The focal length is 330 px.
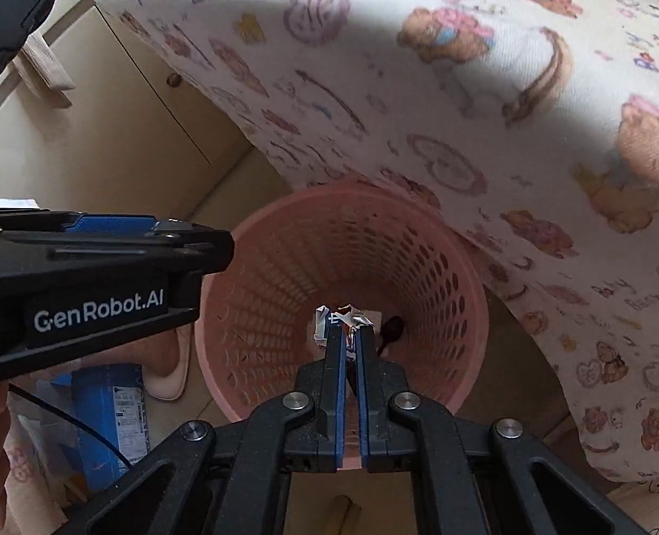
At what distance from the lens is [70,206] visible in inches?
12.65

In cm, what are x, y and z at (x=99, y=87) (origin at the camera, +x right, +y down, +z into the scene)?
(-26.6, -19.7, 26.3)

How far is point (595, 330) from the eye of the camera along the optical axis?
18.3cm

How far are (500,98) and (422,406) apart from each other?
7.8cm

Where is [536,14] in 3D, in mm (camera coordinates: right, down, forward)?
(61, -76, 61)

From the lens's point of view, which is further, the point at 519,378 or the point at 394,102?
the point at 519,378

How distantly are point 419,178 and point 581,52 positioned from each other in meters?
0.089

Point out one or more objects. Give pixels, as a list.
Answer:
- foil scrap (345, 319)

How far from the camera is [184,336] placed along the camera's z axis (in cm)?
47.2

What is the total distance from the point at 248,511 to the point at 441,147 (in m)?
0.111

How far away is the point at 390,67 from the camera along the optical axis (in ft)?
0.245

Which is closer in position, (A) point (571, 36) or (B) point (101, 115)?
(A) point (571, 36)

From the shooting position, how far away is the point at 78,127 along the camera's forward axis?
0.272m

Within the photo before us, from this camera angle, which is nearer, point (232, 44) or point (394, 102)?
point (394, 102)

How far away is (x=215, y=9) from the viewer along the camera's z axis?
92 mm

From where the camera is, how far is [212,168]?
0.522 m

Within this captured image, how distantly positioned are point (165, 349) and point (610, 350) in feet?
1.702

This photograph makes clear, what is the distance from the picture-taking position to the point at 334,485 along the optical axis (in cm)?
40.1
